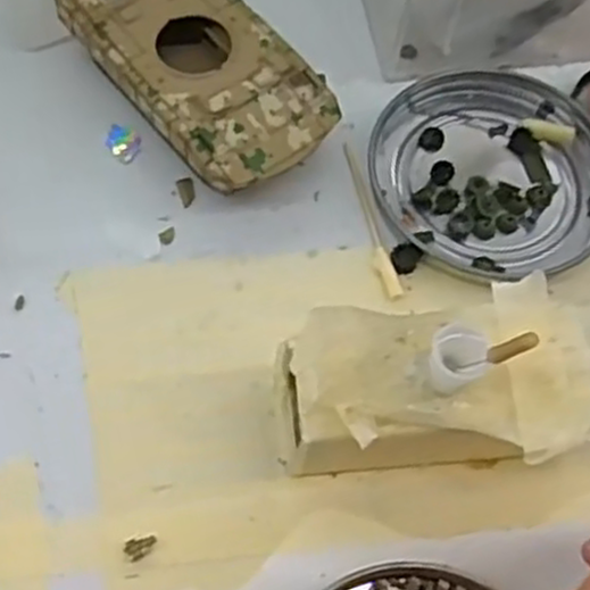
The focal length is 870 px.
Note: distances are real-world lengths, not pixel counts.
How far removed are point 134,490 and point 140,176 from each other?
0.105 meters

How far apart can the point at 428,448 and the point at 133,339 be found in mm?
92

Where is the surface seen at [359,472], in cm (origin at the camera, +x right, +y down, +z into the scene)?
(1.8, 5.0, 24.8)

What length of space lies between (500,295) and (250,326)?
0.074 metres

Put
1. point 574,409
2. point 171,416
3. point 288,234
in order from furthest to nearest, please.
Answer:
point 288,234
point 171,416
point 574,409

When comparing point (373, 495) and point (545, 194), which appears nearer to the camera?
point (373, 495)

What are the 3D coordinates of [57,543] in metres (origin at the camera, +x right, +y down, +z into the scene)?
(-0.064, 0.068, 0.233)

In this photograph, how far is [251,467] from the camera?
0.248 m

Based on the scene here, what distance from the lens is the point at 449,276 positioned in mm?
277

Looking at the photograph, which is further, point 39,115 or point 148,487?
point 39,115

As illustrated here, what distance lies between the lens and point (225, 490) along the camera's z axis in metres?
0.244

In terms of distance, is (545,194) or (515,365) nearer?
(515,365)

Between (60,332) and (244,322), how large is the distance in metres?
0.056

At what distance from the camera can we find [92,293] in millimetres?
266

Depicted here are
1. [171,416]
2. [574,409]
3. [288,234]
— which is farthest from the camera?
[288,234]

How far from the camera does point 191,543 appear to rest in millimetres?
236

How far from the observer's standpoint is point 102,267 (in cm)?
27.0

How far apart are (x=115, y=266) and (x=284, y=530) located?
0.096 metres

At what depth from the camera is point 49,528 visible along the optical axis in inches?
9.23

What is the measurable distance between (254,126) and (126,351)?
8.0 cm

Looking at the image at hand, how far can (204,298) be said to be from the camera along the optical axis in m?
0.268

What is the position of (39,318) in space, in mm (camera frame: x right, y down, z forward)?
(-78, 7, 261)

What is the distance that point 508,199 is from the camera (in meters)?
0.292
